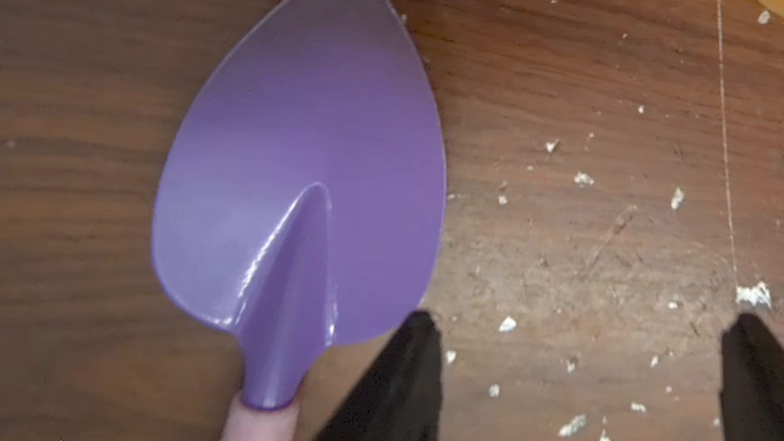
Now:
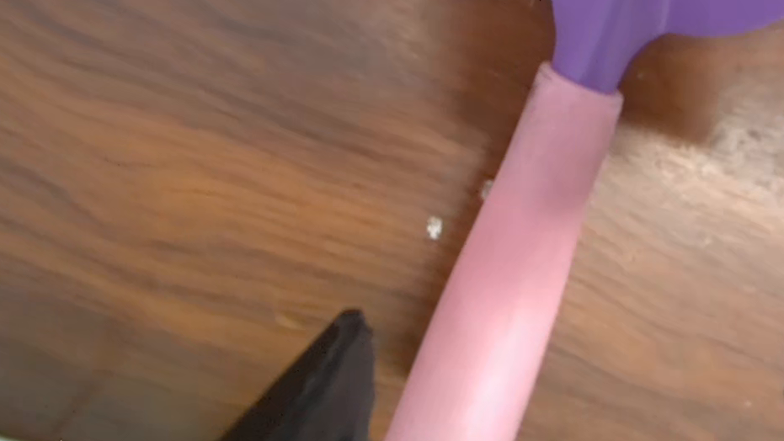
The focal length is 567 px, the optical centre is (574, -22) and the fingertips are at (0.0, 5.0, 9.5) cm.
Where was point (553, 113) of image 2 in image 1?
[240, 435]
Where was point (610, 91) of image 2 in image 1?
[285, 405]
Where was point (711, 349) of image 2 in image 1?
out of view
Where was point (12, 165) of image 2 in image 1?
out of view
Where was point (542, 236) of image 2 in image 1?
out of view
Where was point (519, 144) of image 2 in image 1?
out of view
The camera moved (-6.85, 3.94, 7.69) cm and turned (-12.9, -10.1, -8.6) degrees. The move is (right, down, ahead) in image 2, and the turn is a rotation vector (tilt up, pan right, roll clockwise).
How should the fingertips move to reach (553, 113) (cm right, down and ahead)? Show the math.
In image 1: (240, 435)
Lens distortion: small
Corrected for the turn = (240, 435) rotated by (12.9, 10.1, 8.6) degrees = (352, 193)
Disparity in x = 352 - 553 = -201 px
Pixels from centre = 352 - 574 = -222 px
Depth = (focal length * move right - pixels from centre * move ahead) / disparity = (567 * (-6.85) - (-222) * 7.69) / (-201) = (-3883.95 - (-1707.18)) / (-201) = -2176.77 / (-201) = 10.8 cm
Right of the camera ~ -0.4 cm
Down from the camera ~ 2.4 cm
Offset = (right, down, depth) - fingertips = (-0.4, 2.4, 10.8) - (0.0, 5.0, 9.5) = (-0.4, -2.6, 1.3) cm
Is that point where the fingertips would close? no
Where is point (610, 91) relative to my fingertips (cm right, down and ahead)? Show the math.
In image 1: (285, 405)
Lens distortion: small
Corrected for the turn = (285, 405) rotated by (12.9, 10.1, 8.6) degrees = (386, 180)
Disparity in x = 386 - 610 = -224 px
Pixels from centre = 386 - 574 = -188 px
Depth = (focal length * move right - pixels from centre * move ahead) / disparity = (567 * (-6.85) - (-188) * 7.69) / (-224) = (-3883.95 - (-1445.72)) / (-224) = -2438.23 / (-224) = 10.9 cm
Right of the camera ~ 0.7 cm
Down from the camera ~ 2.0 cm
Offset = (right, down, depth) - fingertips = (0.7, 2.0, 10.9) - (0.0, 5.0, 9.5) = (0.7, -3.0, 1.4) cm
Is that point where the fingertips would close? no
